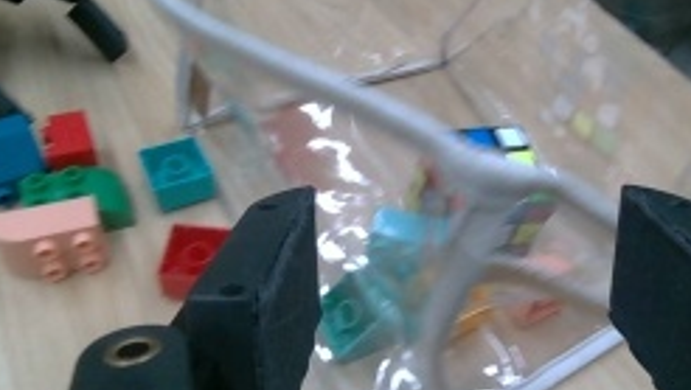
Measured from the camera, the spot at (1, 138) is 33.2 centimeters away.
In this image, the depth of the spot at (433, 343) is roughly 16.0 centimeters.
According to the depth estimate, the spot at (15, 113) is 35.7 centimeters from the camera.
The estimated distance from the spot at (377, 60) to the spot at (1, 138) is 24.7 centimeters.
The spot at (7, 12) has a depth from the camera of 45.3 centimeters.
